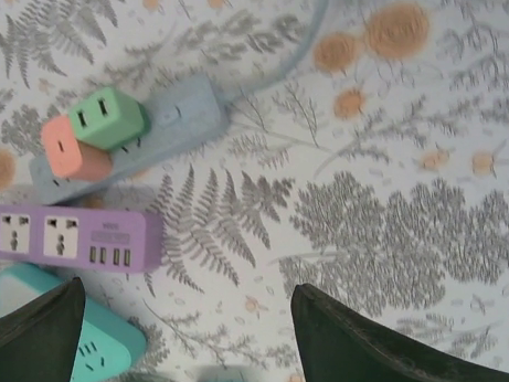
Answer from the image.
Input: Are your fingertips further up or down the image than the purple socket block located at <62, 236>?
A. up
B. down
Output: B.
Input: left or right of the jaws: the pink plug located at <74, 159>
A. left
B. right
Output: A.
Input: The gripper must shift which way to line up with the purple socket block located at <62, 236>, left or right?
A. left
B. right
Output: A.
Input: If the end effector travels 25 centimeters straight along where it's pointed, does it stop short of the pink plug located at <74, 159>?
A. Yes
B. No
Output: B.
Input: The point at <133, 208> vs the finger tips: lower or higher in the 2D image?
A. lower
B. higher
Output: B.
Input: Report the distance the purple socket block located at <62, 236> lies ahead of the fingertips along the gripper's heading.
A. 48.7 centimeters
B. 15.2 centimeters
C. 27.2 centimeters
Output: B.
